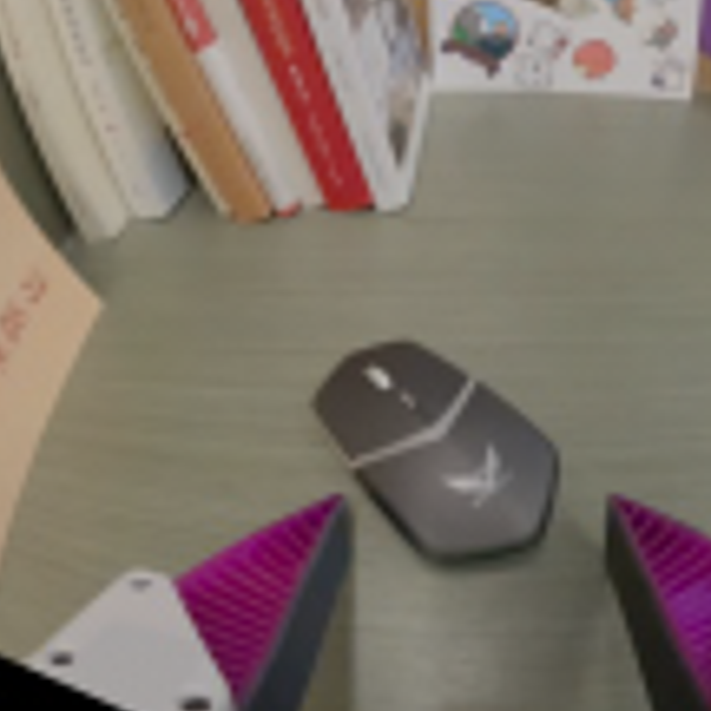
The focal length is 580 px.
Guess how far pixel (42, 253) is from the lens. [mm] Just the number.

278

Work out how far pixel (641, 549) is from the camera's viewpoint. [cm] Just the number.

12.0

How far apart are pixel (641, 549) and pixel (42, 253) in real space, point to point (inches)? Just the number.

11.9

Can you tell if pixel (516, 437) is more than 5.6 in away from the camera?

Yep

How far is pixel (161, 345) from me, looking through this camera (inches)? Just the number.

11.5

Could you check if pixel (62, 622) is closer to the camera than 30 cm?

Yep

